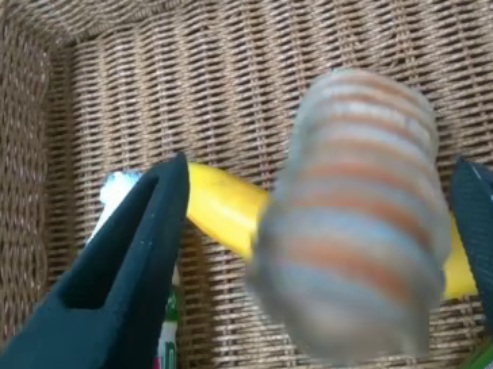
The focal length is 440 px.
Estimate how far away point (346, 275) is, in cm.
13.6
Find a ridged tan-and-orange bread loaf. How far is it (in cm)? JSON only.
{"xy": [350, 216], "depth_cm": 14.5}
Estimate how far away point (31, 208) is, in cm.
26.4
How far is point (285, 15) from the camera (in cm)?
26.6
